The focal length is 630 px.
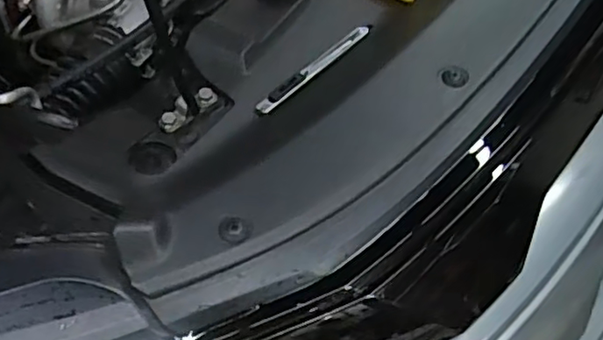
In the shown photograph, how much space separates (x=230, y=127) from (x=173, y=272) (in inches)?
5.56

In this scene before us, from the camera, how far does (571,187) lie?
477 mm

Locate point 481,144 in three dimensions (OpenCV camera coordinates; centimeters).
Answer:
(12.1, -1.7, 42.5)

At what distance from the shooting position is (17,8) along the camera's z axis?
26.06 inches

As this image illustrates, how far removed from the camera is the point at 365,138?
421 mm

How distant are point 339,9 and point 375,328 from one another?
288 millimetres

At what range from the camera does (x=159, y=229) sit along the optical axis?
0.36 m

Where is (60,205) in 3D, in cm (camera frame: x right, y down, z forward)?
(-14.5, 2.1, 38.1)

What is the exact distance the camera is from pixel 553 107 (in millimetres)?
470

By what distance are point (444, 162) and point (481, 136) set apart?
3.7 cm

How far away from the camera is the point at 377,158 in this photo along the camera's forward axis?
1.346 ft

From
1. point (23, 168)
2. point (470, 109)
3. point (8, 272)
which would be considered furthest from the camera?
point (470, 109)

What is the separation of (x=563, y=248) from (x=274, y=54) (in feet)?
0.85

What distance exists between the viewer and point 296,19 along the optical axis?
529mm

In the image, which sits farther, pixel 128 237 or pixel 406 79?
pixel 406 79

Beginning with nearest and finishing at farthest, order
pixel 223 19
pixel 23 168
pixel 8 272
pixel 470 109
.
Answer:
pixel 8 272
pixel 23 168
pixel 470 109
pixel 223 19

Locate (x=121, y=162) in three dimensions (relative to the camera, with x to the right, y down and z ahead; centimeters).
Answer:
(-12.1, -0.5, 42.3)

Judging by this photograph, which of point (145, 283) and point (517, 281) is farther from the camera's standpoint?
point (517, 281)

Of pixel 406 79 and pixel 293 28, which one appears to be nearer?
pixel 406 79

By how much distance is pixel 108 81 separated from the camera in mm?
585

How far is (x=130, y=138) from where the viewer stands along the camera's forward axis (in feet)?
1.43

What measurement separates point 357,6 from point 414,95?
142 mm
